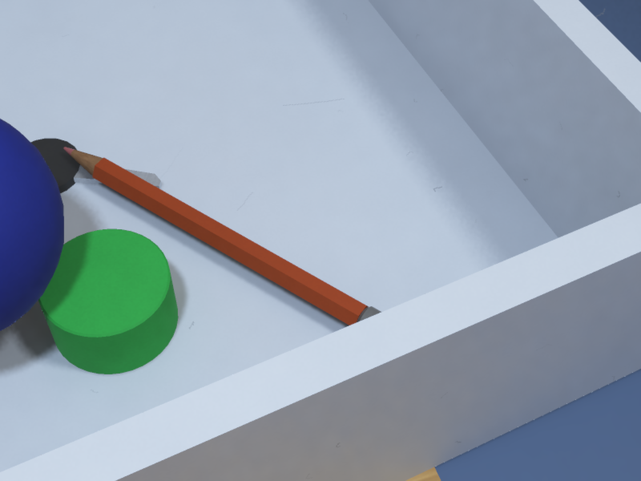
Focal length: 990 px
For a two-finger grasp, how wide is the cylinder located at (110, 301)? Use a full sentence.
The real width of the cylinder located at (110, 301) is roughly 38 millimetres.
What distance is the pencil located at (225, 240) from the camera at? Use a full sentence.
The camera sees the pencil located at (225, 240) at a depth of 316 millimetres.
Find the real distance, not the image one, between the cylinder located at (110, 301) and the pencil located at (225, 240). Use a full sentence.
Measured point to point, the cylinder located at (110, 301) and the pencil located at (225, 240) are 45 millimetres apart.
